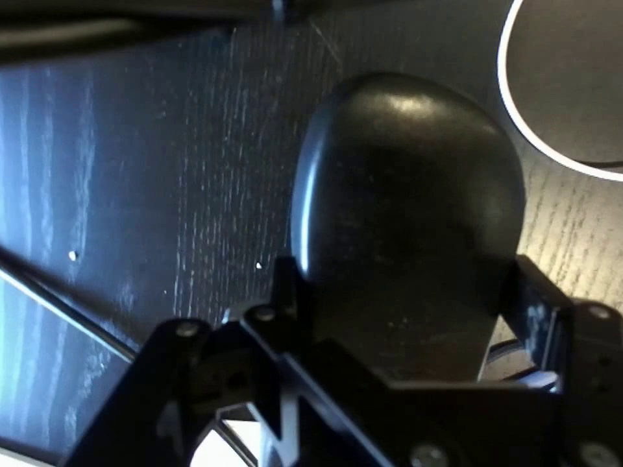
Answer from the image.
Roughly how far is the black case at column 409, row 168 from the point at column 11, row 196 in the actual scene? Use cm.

Roughly 24.8 centimeters in a straight line.

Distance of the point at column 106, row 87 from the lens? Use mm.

Looks like 265 millimeters.

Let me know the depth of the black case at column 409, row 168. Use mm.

142 millimeters, roughly.

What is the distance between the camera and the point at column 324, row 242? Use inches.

Somewhere near 5.8 inches.

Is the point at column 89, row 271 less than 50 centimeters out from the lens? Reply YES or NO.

YES

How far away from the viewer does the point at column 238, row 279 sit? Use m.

Depth: 0.278 meters.

